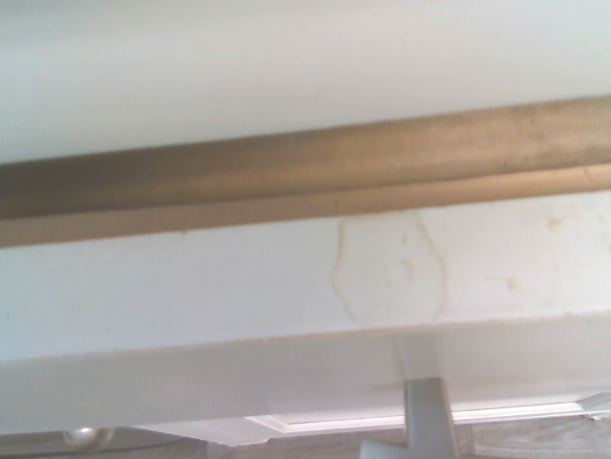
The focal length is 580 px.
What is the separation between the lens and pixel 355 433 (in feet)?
2.845

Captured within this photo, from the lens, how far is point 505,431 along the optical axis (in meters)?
0.845

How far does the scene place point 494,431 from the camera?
0.847 m

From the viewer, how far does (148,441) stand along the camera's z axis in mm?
887

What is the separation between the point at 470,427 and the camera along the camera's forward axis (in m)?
0.855

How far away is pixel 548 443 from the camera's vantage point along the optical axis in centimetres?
83.4
